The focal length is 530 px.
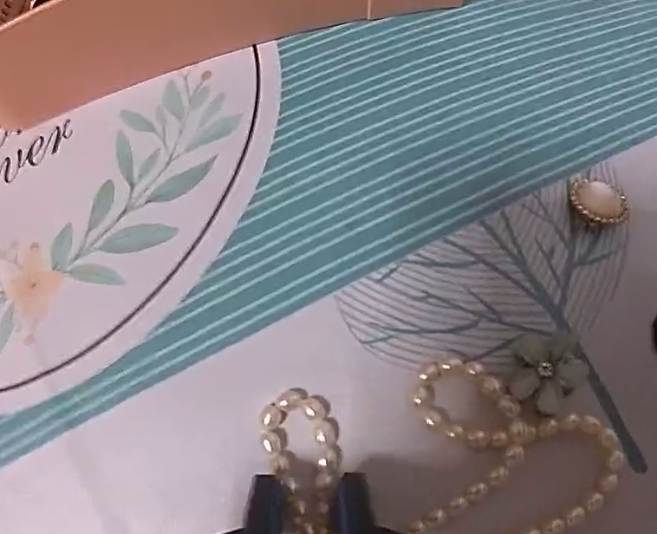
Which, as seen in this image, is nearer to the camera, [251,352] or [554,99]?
[251,352]

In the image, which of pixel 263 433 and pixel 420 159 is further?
pixel 420 159

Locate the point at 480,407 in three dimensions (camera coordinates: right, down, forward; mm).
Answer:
(39, 35, 130)

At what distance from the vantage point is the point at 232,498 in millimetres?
123

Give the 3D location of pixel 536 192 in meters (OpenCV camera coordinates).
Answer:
(0.061, -0.024, 0.150)

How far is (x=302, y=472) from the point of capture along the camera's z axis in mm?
125

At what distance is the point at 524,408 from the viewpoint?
129 millimetres

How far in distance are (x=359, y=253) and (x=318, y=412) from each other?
0.143ft

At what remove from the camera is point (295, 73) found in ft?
0.54

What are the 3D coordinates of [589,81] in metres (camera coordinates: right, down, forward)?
(0.092, -0.069, 0.166)

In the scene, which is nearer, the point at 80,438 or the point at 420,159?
the point at 80,438

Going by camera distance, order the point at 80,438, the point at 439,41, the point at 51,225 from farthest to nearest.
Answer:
the point at 439,41, the point at 51,225, the point at 80,438

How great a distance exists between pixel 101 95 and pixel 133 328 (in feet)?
0.28

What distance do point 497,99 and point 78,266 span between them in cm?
13.9

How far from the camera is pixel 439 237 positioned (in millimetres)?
146

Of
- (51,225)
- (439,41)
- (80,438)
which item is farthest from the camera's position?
(439,41)

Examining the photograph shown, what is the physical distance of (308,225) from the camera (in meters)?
0.15

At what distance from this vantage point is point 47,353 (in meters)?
0.14

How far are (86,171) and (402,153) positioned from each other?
9.8 cm

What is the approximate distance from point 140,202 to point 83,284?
0.097ft

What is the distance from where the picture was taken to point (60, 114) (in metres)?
0.17

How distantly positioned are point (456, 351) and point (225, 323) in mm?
61

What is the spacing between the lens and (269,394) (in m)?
0.13
